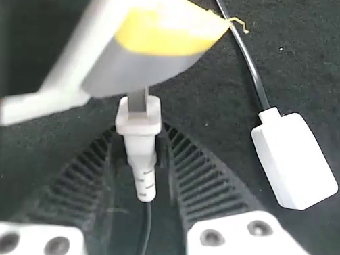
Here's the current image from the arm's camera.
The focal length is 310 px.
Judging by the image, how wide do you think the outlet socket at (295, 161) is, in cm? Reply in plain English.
To fit around the outlet socket at (295, 161), the fingers should spread 3.3 centimeters.
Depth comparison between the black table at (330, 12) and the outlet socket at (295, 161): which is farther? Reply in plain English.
Of the two, the black table at (330, 12) and the outlet socket at (295, 161), the farther is the black table.
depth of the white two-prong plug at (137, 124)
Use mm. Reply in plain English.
From the viewpoint of this photo, the white two-prong plug at (137, 124) is 109 millimeters away.
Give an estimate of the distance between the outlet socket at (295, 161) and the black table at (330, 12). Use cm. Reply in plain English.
Measured point to point, the outlet socket at (295, 161) and the black table at (330, 12) are 11.9 centimeters apart.
